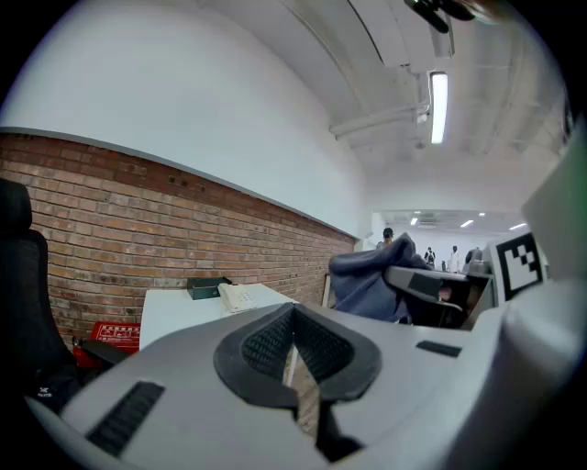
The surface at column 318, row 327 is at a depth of 7.7 centimeters.
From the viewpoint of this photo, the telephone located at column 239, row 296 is 69.1 centimeters away.
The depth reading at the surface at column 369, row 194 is 310.9 centimeters.
